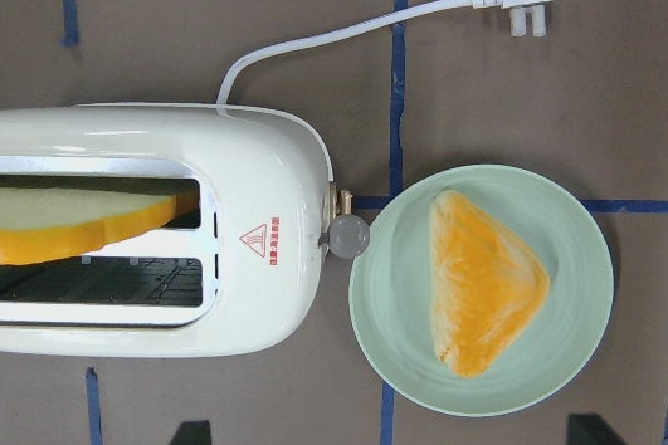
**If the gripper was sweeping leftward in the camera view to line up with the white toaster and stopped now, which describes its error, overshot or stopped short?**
stopped short

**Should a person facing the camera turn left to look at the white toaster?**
no

